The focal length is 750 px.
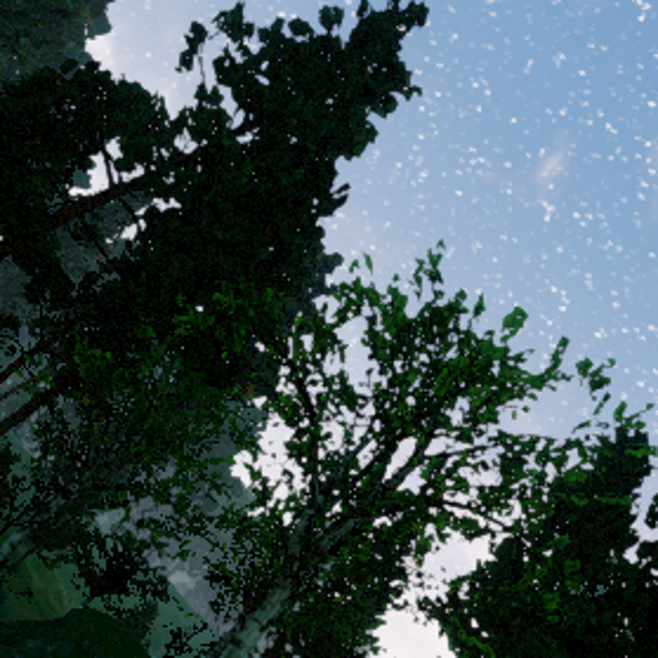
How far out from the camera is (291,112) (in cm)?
4468

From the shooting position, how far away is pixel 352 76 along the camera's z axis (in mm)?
50115

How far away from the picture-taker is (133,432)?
103 feet

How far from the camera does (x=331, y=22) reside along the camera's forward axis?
50147mm

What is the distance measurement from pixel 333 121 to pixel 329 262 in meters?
34.9

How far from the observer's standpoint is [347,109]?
47.7m

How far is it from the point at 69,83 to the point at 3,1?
41.2m

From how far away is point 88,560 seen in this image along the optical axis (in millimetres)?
38441

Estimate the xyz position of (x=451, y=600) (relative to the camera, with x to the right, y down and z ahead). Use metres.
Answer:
(9.23, 20.53, 53.68)

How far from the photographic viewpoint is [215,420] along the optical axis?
35082mm

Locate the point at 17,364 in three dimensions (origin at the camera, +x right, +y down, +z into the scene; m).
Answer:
(-16.96, 2.31, 42.24)

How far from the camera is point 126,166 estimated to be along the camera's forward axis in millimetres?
49731

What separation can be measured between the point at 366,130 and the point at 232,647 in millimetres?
35871

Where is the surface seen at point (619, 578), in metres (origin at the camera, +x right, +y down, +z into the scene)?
(11.45, 9.93, 28.05)

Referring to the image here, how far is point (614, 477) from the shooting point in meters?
57.3
